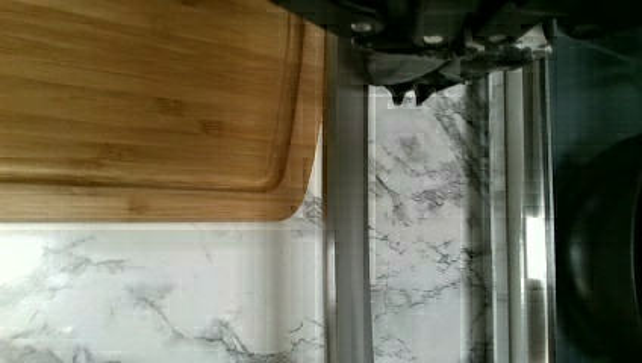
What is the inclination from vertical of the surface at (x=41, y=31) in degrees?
86°
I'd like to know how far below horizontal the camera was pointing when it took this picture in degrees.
59°
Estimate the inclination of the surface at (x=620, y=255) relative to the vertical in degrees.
14°
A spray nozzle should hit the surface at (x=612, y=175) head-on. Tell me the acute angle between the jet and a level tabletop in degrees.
15°
